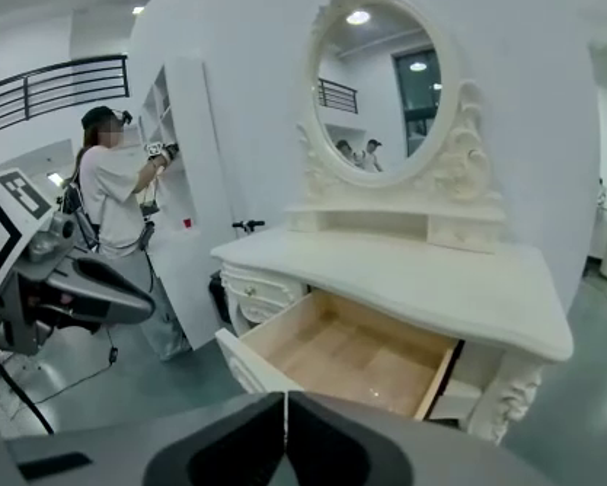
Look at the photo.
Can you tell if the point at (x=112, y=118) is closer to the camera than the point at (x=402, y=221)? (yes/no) No.
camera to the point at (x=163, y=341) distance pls Around 120.3cm.
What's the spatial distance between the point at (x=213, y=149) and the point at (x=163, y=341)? Around 128.6cm.
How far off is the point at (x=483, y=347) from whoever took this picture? Around 26.7cm.
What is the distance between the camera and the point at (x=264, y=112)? Around 95.8cm.
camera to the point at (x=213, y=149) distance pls Around 126.4cm.
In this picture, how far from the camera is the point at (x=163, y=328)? Around 119.8cm.
